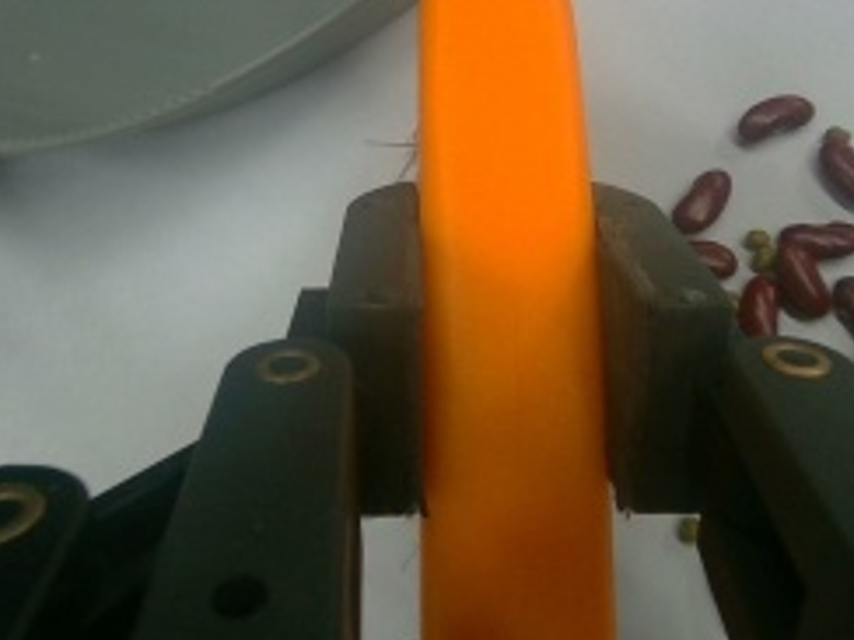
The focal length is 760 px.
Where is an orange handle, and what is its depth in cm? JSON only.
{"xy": [516, 533], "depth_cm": 8.3}
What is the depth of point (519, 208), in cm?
8.9
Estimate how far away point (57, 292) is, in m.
0.190
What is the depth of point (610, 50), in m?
0.186
